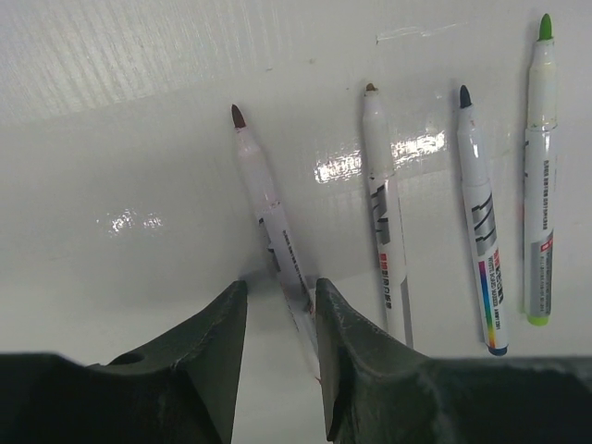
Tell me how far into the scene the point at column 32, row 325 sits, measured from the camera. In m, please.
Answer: The point at column 32, row 325 is at a depth of 0.147 metres.
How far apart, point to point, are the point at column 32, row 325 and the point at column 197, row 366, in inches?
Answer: Straight-line distance, the point at column 32, row 325 to the point at column 197, row 366: 4.4 inches.
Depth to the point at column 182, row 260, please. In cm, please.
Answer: The camera is separated from the point at column 182, row 260 by 14.0 centimetres.
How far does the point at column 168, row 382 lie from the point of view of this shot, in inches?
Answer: From the lens, the point at column 168, row 382 is about 2.4 inches away.
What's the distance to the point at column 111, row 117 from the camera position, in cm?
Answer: The distance from the camera to the point at column 111, row 117 is 11.2 centimetres.
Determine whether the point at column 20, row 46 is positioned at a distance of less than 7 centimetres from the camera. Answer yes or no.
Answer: no
